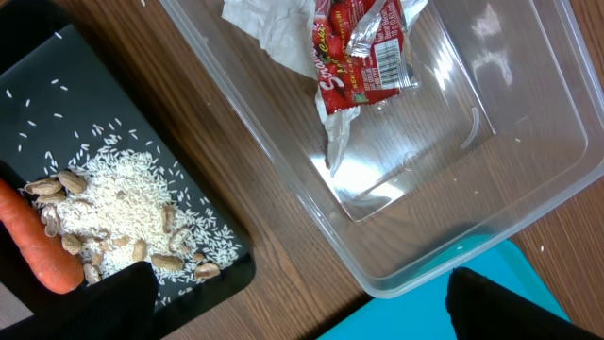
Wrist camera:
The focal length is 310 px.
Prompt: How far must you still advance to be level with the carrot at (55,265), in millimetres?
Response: 131 mm.

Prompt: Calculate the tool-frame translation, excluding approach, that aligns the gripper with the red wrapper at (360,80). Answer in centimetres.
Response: Right by 4.0 cm; up by 3.4 cm.

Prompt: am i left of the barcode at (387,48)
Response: Yes.

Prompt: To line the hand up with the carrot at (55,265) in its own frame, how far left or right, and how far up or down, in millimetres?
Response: Left by 218 mm; down by 119 mm.

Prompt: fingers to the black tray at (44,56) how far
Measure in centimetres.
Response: 29.1 cm.

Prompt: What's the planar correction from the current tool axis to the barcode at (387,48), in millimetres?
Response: Right by 58 mm; up by 55 mm.

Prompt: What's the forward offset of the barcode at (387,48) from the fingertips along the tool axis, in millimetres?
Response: 159 mm.

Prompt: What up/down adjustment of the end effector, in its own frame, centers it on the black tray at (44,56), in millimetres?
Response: Up by 47 mm.

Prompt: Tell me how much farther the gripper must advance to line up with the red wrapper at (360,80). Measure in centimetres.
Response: 15.1 cm.

